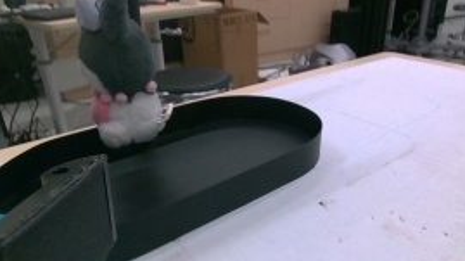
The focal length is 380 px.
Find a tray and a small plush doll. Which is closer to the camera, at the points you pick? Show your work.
Tray: at (234, 146), depth ≈ 38.5 cm
Small plush doll: at (130, 114), depth ≈ 30.6 cm
Comparison: 30.6 < 38.5
Closer: small plush doll
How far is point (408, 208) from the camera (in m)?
0.29
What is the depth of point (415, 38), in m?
3.46
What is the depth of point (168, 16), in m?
1.51
